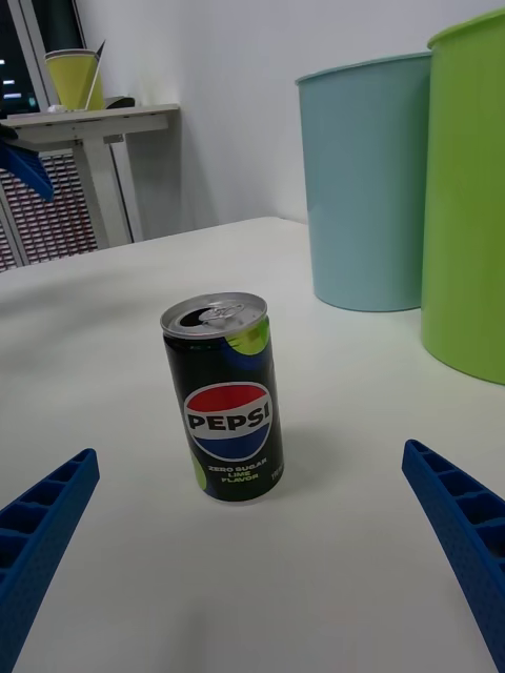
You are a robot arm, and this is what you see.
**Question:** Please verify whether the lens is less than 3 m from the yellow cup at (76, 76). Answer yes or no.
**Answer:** yes

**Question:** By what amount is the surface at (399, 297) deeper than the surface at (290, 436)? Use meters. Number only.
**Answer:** 0.143

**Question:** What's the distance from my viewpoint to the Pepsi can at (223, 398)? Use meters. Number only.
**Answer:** 0.191

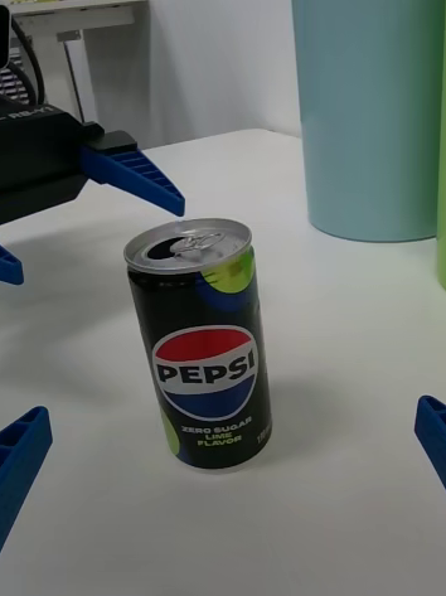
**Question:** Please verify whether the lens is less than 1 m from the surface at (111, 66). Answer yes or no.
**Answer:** no

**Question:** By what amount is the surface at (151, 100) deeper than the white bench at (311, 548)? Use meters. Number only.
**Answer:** 1.438

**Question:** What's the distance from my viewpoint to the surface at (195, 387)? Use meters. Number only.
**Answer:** 0.202

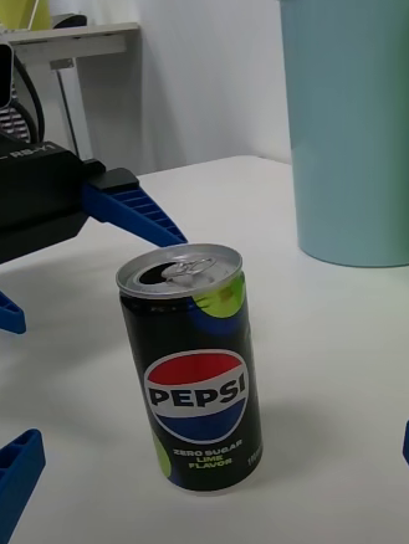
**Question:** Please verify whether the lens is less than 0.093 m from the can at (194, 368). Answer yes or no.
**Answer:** no

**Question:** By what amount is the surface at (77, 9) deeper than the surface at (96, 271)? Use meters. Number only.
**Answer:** 1.652

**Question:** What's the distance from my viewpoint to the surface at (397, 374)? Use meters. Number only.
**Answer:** 0.278

